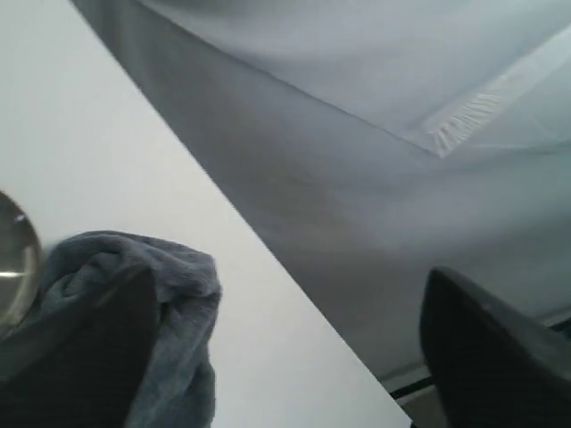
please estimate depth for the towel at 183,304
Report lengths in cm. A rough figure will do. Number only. 55
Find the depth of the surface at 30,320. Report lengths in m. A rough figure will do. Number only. 0.52
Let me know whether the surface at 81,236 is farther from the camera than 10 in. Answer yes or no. Yes
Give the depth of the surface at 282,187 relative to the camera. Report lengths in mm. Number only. 1328
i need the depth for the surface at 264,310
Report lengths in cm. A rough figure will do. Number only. 74
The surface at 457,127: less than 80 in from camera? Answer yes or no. Yes
